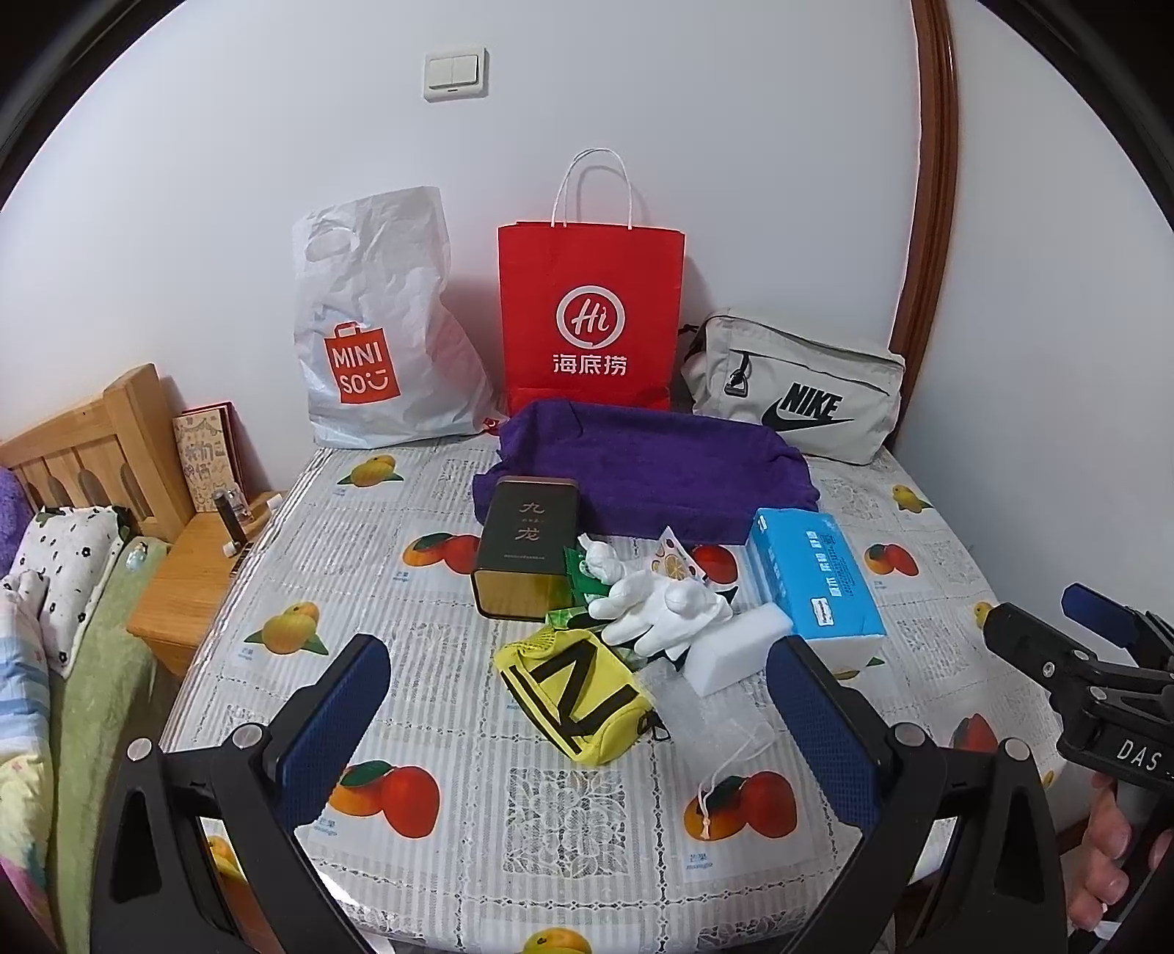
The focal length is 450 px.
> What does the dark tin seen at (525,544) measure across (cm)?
Best guess: 6.8 centimetres.
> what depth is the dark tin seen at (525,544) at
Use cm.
About 35.2 centimetres from the camera.
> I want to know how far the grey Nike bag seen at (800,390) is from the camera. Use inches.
Somewhere near 21.8 inches.
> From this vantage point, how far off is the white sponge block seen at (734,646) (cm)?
Estimated at 29.5 centimetres.
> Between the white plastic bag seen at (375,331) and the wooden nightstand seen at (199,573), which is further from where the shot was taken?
It would be the wooden nightstand.
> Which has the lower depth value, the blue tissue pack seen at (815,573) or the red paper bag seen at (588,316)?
That would be the blue tissue pack.
